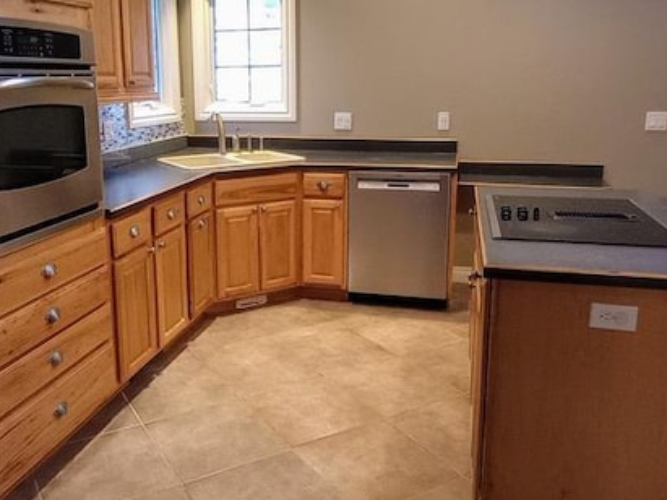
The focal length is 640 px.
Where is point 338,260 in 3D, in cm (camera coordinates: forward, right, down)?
(401, 2, 6)

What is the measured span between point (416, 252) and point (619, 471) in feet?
6.86

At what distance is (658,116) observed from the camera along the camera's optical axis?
400 centimetres

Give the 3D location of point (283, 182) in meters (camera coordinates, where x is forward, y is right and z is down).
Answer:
(3.85, -0.31, -0.41)

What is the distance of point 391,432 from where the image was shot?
8.68 feet

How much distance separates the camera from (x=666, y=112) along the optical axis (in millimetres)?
3992

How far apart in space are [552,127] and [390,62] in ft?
3.57

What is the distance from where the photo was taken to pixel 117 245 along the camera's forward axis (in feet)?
8.44

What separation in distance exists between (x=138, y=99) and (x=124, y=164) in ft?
1.75

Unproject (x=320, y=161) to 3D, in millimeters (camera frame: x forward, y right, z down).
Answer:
(3922, -85, -550)

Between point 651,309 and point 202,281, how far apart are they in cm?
237

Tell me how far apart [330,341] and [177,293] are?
870 mm

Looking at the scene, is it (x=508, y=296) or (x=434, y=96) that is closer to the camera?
(x=508, y=296)

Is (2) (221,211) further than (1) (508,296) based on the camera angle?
Yes

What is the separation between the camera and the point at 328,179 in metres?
3.88

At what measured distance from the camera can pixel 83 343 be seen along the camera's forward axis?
2.36 metres

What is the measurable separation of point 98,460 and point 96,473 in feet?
0.27

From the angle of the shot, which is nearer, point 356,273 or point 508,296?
point 508,296

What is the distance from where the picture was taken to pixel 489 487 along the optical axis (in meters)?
1.95

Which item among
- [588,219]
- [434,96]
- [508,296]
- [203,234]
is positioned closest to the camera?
[508,296]

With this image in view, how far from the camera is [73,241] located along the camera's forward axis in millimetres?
2250

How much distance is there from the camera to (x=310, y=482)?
2.31m

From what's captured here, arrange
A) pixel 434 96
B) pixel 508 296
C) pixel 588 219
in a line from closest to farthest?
1. pixel 508 296
2. pixel 588 219
3. pixel 434 96
